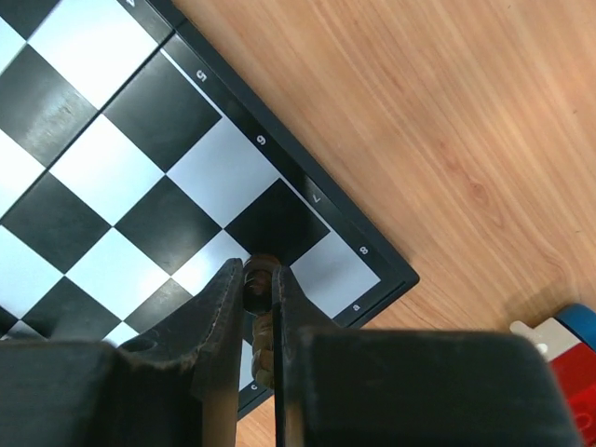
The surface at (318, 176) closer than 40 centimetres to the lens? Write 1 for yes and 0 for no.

1

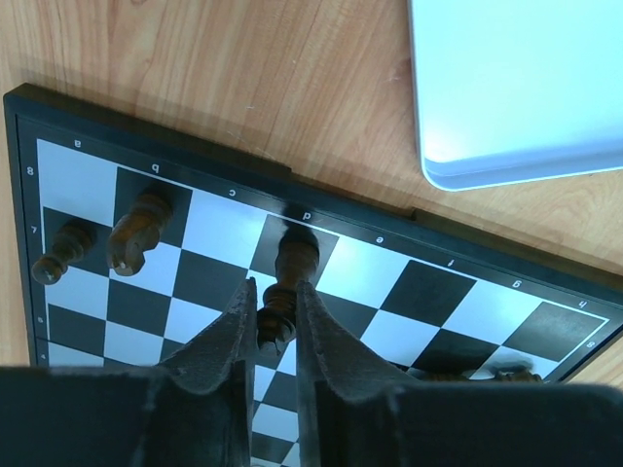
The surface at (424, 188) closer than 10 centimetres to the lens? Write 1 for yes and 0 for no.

0

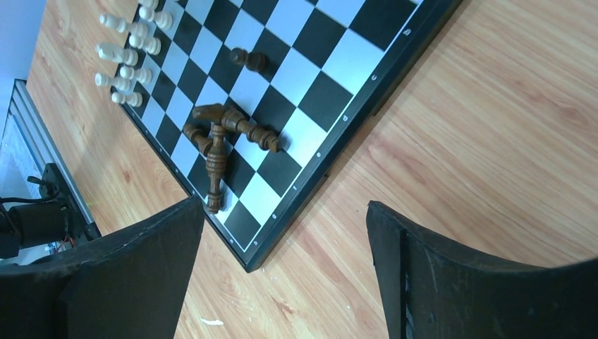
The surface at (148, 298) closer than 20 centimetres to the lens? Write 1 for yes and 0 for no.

1

